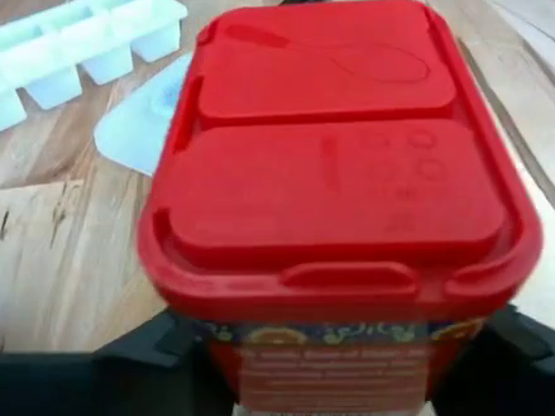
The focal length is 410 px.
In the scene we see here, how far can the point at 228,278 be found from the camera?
52mm

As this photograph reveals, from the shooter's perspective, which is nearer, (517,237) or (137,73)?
(517,237)

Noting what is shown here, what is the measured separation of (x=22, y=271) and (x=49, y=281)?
14mm

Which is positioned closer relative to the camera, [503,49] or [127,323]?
[127,323]

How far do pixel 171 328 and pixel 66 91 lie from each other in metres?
0.200

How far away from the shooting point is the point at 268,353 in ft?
0.204

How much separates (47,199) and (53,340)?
6.9 cm

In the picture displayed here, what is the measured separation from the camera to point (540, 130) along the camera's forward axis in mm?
175

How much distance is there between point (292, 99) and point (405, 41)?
26 mm

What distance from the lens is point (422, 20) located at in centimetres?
7.8

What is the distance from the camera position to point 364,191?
54mm

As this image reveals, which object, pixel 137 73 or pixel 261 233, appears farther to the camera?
pixel 137 73

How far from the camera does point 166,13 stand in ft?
0.779

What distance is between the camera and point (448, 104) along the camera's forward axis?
6.4 centimetres

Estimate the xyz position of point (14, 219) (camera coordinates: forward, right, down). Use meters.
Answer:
(0.169, -0.109, 0.005)

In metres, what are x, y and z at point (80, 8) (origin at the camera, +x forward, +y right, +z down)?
(0.247, -0.120, -0.122)

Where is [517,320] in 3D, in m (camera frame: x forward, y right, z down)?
(0.069, 0.041, 0.019)

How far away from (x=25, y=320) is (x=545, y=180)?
7.70 inches

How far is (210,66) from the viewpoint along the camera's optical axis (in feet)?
0.239

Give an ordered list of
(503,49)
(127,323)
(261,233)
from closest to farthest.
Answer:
(261,233) → (127,323) → (503,49)

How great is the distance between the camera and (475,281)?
1.96 inches

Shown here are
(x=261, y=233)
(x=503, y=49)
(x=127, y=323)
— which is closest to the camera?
(x=261, y=233)
